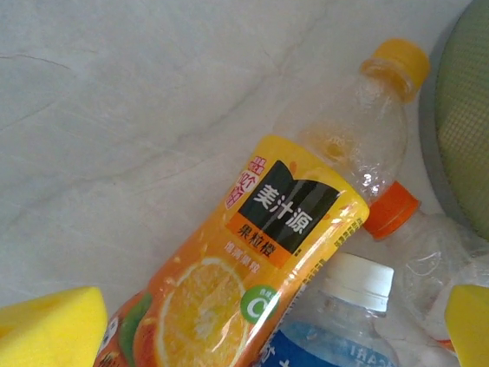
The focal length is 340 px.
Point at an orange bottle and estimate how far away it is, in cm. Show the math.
Pixel: (261, 262)
Endpoints: (228, 193), (318, 269)
Size in pixels = √((318 − 228)² + (269 − 193)²) = 118 px
Physical size ≈ 5.0 cm
Distance = focal length × physical size ÷ size in pixels = 340 × 5.0 ÷ 118 = 14.4 cm
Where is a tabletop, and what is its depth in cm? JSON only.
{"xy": [131, 96], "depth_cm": 19.0}
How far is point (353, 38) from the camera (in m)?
0.212
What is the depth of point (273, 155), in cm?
14.7
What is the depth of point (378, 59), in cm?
17.5
